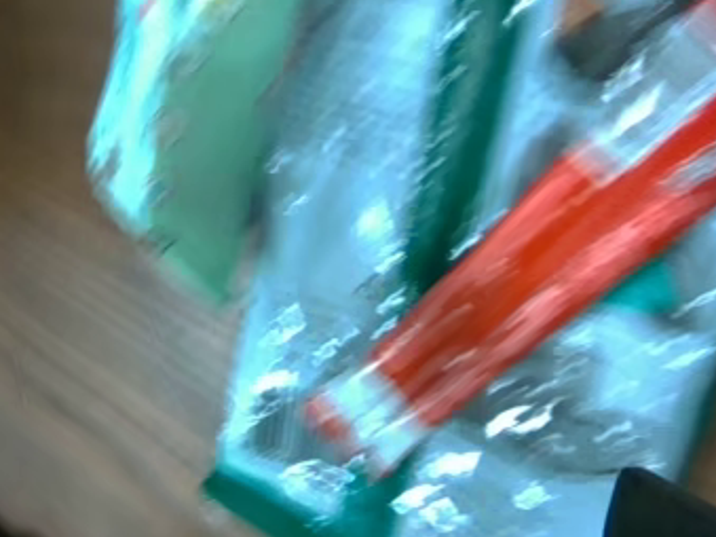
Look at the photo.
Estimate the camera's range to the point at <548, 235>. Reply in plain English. I'd say 163 millimeters.
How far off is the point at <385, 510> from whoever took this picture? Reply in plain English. Approximately 218 millimeters.
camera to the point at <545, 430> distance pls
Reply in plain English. The depth is 184 millimeters.
